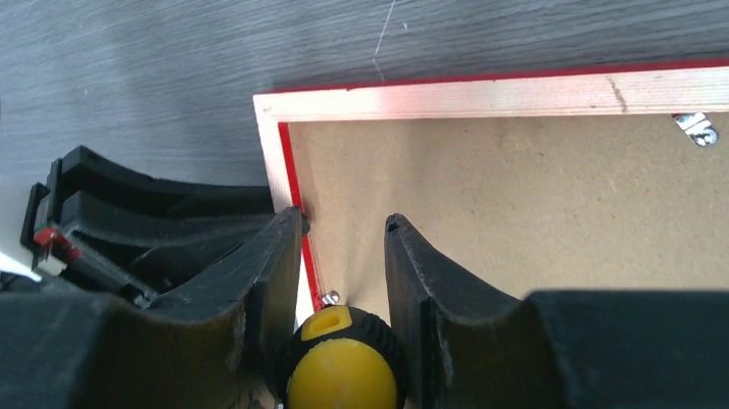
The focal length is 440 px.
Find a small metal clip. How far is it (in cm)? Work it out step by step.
Position in the image: (692, 122)
Endpoints: (684, 113), (714, 143)
Size in pixels = √((714 - 684)² + (143 - 113)²) = 42 px
Actual size ≈ 1.5 cm
Distance = focal length · actual size / size in pixels = 440 · 1.5 / 42 = 15.7 cm
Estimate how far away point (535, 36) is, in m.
0.182
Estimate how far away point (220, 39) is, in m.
0.268
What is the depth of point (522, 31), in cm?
18.4
